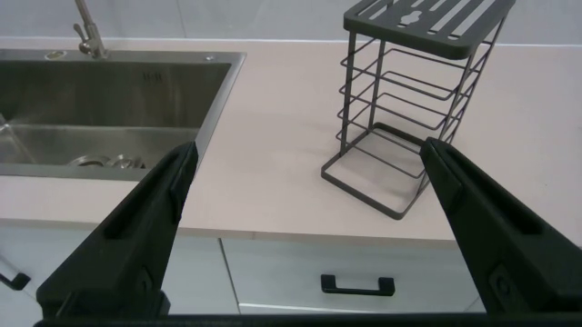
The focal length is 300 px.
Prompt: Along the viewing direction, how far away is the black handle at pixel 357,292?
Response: 37.3cm

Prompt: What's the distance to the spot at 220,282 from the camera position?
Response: 37.7cm

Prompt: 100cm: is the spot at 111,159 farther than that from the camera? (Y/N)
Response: N

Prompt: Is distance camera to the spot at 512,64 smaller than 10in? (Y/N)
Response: N

